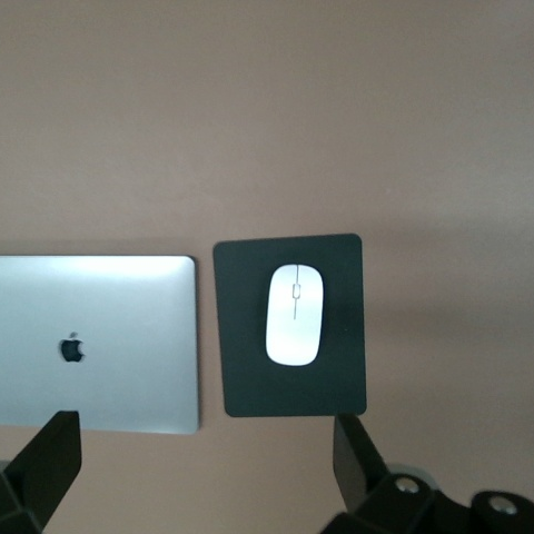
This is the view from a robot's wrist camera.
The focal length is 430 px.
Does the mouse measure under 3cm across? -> No.
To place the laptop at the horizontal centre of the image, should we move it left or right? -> right
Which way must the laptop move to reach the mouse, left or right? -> right
